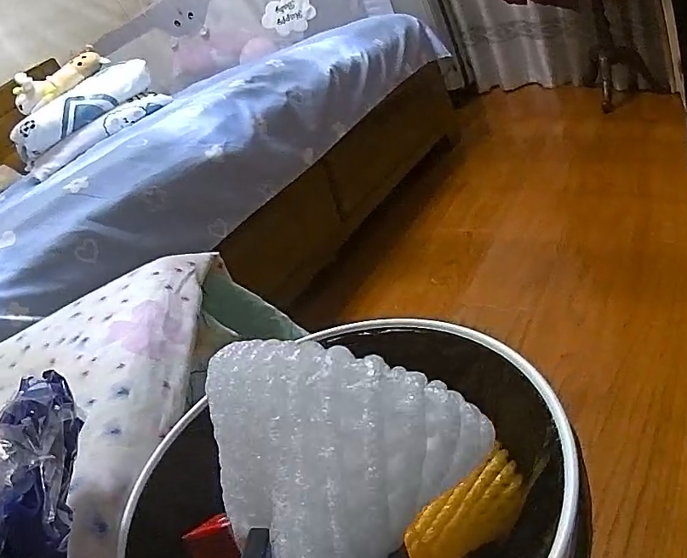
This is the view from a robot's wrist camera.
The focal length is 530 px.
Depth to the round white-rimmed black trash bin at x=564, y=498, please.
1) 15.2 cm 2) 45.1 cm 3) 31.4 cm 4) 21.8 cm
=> 1) 15.2 cm
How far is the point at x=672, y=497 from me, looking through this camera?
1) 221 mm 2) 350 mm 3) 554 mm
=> 3) 554 mm
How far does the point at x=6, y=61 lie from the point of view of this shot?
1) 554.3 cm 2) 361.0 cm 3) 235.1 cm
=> 3) 235.1 cm
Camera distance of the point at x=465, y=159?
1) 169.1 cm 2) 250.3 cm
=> 1) 169.1 cm
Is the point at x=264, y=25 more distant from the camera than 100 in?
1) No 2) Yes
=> 1) No
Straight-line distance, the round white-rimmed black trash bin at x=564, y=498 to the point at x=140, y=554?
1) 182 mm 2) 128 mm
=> 1) 182 mm
